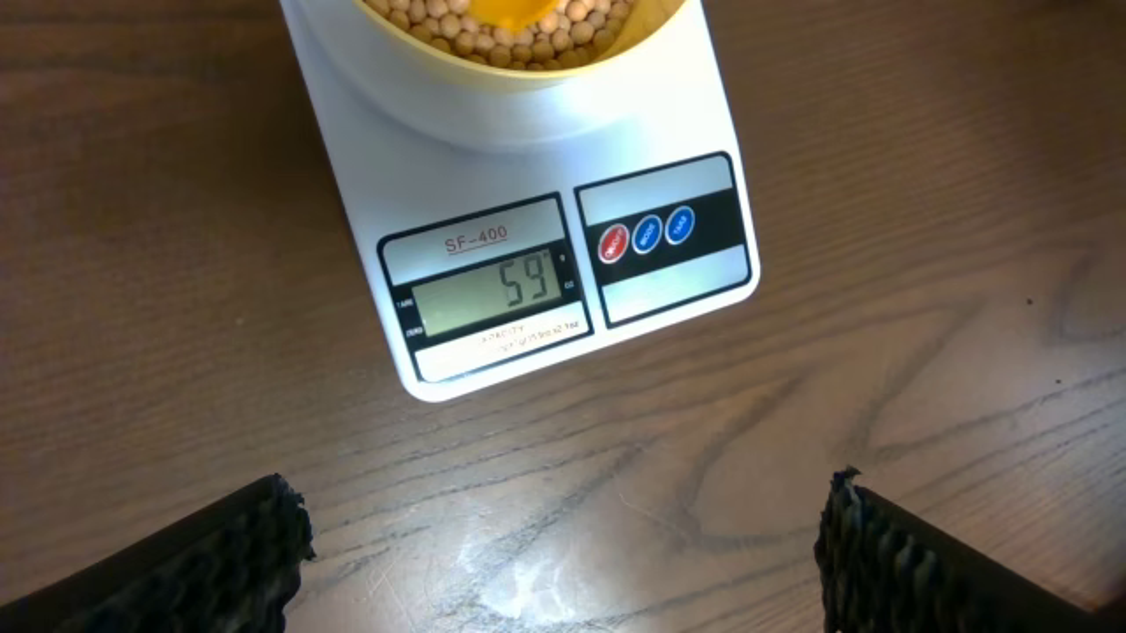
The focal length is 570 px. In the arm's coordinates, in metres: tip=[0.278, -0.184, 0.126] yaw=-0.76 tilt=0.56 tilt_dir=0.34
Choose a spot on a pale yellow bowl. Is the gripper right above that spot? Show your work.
Pale yellow bowl: at (431, 58)
Where the gripper would land: (470, 413)
Offset right in the picture ≈ -0.021 m
Offset up in the picture ≈ 0.100 m
Picture right, in the arm's axes = (cos(yaw), sin(yaw)) = (cos(-0.76), sin(-0.76)) = (0.725, -0.689)
Picture up, in the arm's axes = (-sin(yaw), cos(yaw)) = (0.689, 0.725)
Move = offset right · picture right + offset up · picture up = -0.021 · (0.725, -0.689) + 0.100 · (0.689, 0.725) = (0.054, 0.087) m
Target = tip + move = (0.278, -0.184) + (0.054, 0.087) = (0.332, -0.097) m
Distance to move = √(0.054² + 0.087²) = 0.102 m
Lined up (within 0.02 m)? 0.102 ≥ 0.02, so no
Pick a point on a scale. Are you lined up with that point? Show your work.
Scale: at (549, 208)
Where the gripper would land: (470, 413)
Offset right in the picture ≈ 0.025 m
Offset up in the picture ≈ 0.078 m
Picture right, in the arm's axes = (cos(yaw), sin(yaw)) = (cos(-0.76), sin(-0.76)) = (0.725, -0.689)
Picture up, in the arm's axes = (-sin(yaw), cos(yaw)) = (0.689, 0.725)
Move = offset right · picture right + offset up · picture up = 0.025 · (0.725, -0.689) + 0.078 · (0.689, 0.725) = (0.072, 0.039) m
Target = tip + move = (0.278, -0.184) + (0.072, 0.039) = (0.350, -0.145) m
Distance to move = √(0.072² + 0.039²) = 0.082 m
Lined up (within 0.02 m)? 0.082 ≥ 0.02, so no
